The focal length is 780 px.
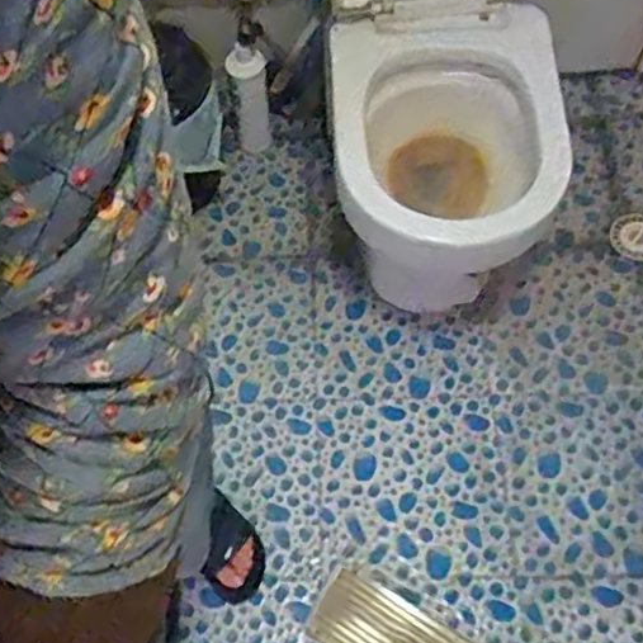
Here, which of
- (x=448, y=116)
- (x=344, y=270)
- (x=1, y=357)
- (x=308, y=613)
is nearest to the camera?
(x=1, y=357)

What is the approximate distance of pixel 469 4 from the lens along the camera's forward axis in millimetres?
1324

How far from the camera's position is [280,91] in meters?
1.652

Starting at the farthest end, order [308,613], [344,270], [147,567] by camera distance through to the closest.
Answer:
[344,270] → [308,613] → [147,567]

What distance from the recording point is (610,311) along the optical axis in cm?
156.8

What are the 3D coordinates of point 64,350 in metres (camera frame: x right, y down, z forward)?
(-0.091, 0.010, 0.267)

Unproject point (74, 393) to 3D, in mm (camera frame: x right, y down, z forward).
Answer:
(-91, 26, 280)

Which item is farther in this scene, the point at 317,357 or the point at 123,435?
the point at 317,357

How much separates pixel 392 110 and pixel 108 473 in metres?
1.272

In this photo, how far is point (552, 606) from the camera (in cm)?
128.6

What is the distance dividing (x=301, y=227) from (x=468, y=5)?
55.7cm

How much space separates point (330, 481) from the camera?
4.513 feet

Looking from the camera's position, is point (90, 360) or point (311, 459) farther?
point (311, 459)

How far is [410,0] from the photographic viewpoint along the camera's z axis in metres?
1.311

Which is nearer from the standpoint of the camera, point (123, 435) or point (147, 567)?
point (123, 435)

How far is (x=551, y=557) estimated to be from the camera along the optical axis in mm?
1326

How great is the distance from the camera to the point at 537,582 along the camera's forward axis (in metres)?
1.302

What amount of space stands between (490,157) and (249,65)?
53.0 centimetres

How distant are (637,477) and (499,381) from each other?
28.0 centimetres

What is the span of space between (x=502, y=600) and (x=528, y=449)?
0.270m

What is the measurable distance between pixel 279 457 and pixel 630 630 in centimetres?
62.2

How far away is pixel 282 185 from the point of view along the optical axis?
5.649ft

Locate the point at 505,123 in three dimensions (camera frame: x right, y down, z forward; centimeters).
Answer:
(31.6, -34.6, 137.7)
